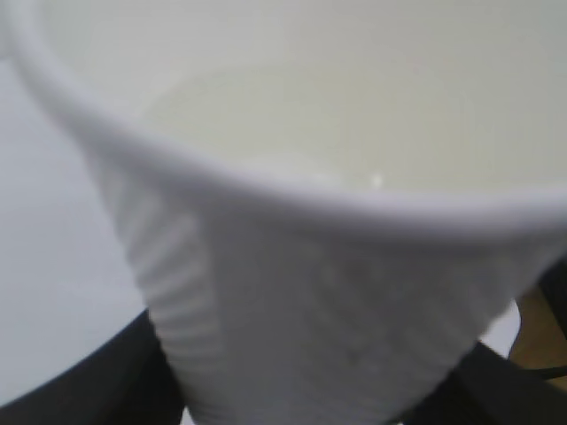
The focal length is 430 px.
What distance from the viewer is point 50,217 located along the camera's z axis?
0.328 meters

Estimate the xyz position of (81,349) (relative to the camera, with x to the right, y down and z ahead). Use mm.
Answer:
(-113, 85, 247)

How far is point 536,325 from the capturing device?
0.309m

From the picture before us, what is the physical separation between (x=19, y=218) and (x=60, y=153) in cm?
8.5

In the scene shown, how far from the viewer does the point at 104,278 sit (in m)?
0.288

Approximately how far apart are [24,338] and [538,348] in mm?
322

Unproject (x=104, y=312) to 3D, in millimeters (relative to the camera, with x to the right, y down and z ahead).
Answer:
(-109, 70, 267)

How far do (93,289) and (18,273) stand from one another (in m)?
0.053

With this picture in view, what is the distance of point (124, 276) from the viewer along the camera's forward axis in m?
0.289

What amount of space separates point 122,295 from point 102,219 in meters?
0.078

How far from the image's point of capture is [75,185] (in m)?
0.360

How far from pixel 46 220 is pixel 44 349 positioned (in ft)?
0.369

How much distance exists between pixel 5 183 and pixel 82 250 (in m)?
0.107

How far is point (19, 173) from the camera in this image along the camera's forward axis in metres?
0.364

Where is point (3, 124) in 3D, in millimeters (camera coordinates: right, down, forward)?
(-264, -69, 414)

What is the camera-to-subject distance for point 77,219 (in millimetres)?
329

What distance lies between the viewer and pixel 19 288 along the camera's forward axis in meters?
0.277

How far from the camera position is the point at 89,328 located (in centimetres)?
25.8
